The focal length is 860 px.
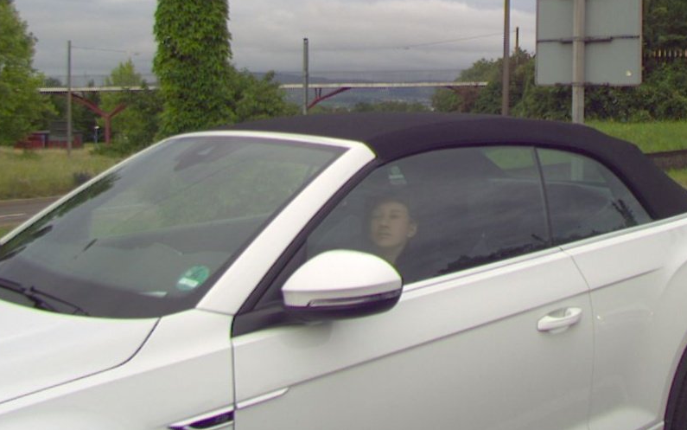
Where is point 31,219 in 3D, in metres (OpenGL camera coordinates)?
(-1.09, -0.01, -3.16)

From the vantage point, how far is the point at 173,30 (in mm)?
14220

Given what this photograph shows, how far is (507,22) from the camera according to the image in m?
41.3

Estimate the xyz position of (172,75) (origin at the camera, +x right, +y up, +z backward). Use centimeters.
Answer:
(-281, 223, -1438)

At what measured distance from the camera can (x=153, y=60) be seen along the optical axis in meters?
14.6

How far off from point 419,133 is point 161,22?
1261cm

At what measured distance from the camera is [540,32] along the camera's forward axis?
14272mm

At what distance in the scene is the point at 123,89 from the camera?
15.0m

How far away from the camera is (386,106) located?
3102mm

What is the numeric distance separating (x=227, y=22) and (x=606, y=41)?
6.37 metres

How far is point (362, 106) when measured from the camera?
3.10 meters

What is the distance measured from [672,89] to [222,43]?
22320mm

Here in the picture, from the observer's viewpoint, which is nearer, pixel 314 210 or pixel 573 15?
pixel 314 210

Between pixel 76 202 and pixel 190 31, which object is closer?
pixel 76 202

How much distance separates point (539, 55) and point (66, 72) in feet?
228

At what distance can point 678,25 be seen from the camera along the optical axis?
32.1 metres

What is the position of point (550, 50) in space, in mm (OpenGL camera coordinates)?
(3540, 2674, -14155)

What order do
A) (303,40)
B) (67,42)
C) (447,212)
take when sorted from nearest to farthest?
(447,212), (303,40), (67,42)

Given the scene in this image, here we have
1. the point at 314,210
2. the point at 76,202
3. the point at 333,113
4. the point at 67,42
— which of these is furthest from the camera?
the point at 67,42

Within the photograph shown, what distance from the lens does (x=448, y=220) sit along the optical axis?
13.4ft

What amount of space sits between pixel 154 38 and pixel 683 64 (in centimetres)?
2395

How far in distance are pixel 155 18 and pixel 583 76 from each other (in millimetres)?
7075

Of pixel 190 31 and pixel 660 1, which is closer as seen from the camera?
pixel 190 31
